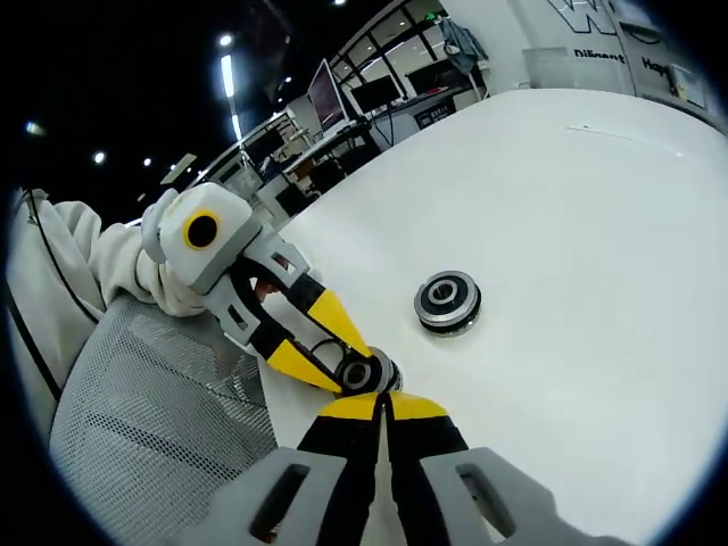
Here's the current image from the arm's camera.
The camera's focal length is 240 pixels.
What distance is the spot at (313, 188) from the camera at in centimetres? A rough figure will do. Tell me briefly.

Looks like 393cm.

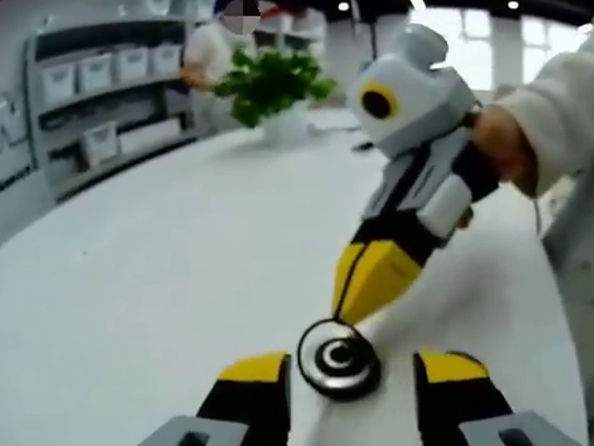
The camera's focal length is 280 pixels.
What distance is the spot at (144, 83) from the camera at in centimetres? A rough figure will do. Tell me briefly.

Looks like 177cm.

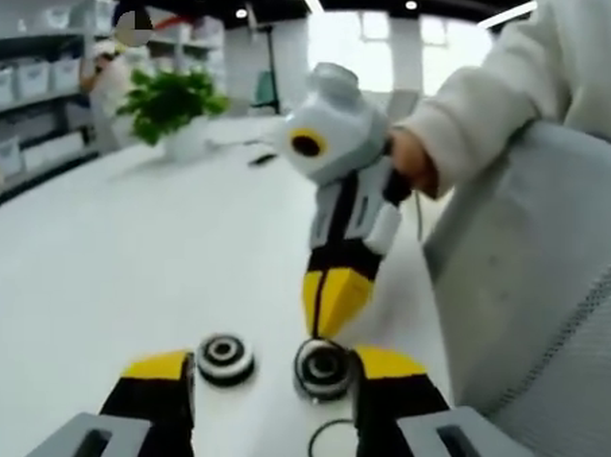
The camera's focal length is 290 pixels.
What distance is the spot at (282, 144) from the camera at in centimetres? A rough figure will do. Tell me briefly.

Looks like 21cm.

